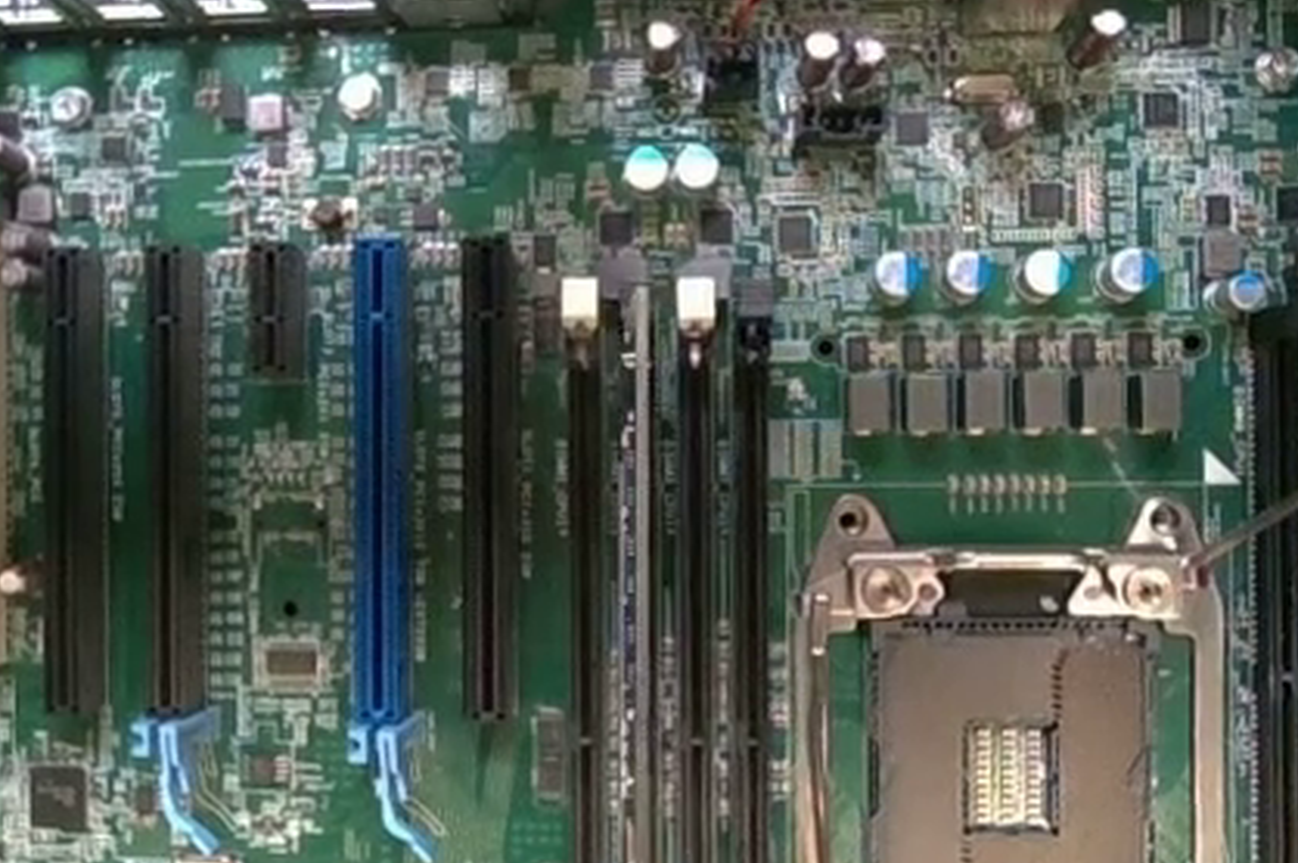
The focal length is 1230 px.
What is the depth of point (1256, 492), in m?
0.221
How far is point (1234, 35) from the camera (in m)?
0.224
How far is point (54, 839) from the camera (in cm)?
24.2
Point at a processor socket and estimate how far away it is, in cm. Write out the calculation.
Pixel: (1010, 771)
Edge pixels: (796, 782), (1225, 782)
Size in the image = 1225 − 796 = 429 px
Actual size ≈ 7.8 cm
Depth = focal length × actual size / size in the image = 1230 × 7.8 / 429 = 22.4 cm
